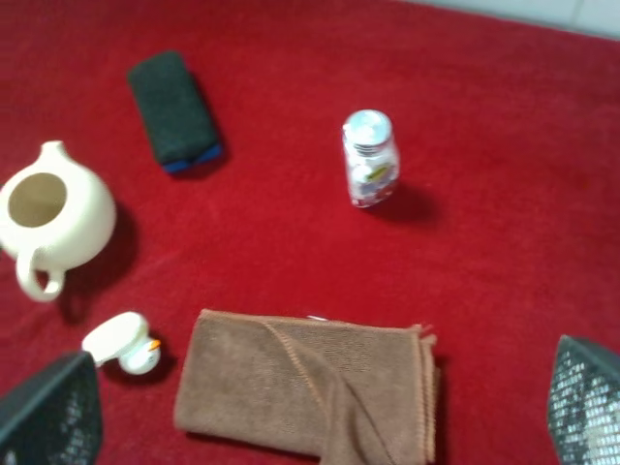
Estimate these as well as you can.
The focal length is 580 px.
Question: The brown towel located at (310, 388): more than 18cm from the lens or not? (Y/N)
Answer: Y

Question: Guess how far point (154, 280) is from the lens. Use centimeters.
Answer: Roughly 47cm.

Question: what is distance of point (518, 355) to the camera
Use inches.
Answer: 17in or so.

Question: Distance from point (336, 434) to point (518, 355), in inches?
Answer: Best guess: 6in.

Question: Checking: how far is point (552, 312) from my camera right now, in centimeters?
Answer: I'd estimate 43cm.

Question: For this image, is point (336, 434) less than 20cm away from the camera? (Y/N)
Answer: N

